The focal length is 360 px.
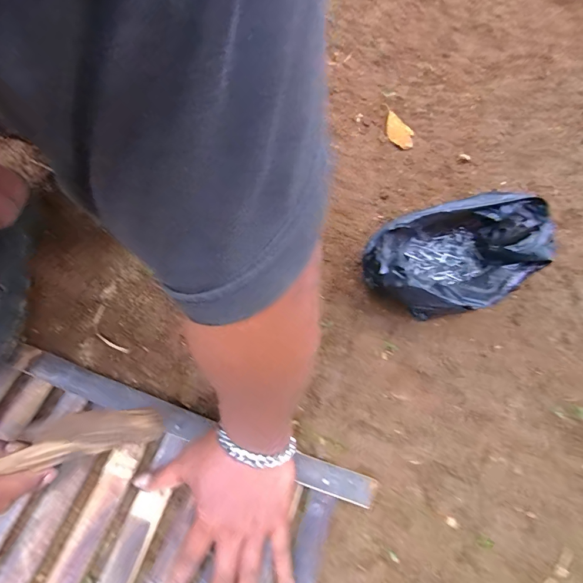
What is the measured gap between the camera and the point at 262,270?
0.492 ft

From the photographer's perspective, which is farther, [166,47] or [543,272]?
[543,272]

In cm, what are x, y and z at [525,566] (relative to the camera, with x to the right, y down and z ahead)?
(22.3, 26.2, 34.6)

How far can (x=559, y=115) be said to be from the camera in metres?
0.579

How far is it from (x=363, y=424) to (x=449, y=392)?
107mm

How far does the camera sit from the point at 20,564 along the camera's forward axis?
0.352 meters

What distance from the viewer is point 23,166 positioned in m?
0.570

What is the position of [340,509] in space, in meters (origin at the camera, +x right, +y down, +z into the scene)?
(0.049, 0.219, 0.365)

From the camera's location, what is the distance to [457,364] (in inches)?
16.78

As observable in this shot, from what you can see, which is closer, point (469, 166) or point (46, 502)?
point (46, 502)

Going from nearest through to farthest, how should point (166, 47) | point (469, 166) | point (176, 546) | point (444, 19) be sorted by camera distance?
point (166, 47) → point (176, 546) → point (469, 166) → point (444, 19)

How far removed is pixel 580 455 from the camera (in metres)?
0.386

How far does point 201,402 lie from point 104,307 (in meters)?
0.178

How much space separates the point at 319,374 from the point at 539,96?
0.593 metres

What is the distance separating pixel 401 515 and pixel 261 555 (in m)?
0.142

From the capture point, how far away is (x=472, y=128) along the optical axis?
1.880 feet

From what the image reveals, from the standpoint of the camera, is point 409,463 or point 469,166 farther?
point 469,166

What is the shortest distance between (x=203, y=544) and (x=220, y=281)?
11.91 inches

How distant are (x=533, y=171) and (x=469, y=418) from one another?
1.244ft

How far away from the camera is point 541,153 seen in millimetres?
550

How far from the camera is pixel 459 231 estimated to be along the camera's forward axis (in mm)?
480

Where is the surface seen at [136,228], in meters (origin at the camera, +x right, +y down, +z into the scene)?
(-0.060, -0.024, 0.140)

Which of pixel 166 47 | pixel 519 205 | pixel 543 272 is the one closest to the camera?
pixel 166 47
